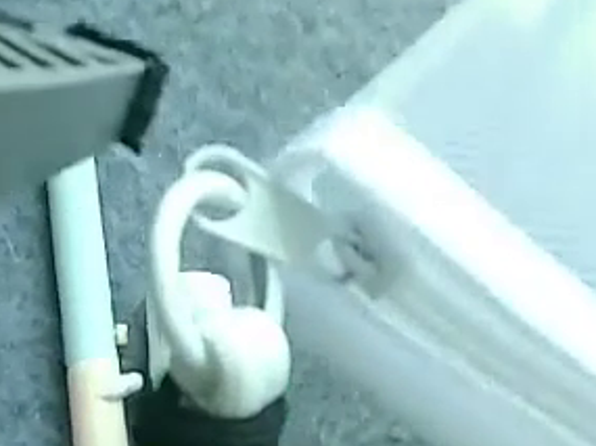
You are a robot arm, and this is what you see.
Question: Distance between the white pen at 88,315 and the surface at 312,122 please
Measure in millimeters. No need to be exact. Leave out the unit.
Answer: 77

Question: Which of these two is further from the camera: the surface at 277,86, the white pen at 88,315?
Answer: surface at 277,86

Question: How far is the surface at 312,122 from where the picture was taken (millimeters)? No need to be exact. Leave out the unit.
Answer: 246

